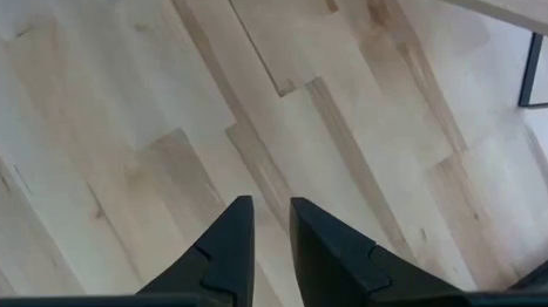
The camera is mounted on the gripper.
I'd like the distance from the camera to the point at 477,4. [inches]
8.6 in
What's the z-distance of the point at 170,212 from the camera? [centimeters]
31.7 cm
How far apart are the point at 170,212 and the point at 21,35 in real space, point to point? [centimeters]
18.5 cm
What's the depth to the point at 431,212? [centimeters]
37.8 cm
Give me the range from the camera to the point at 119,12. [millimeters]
302 mm
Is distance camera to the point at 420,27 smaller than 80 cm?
yes
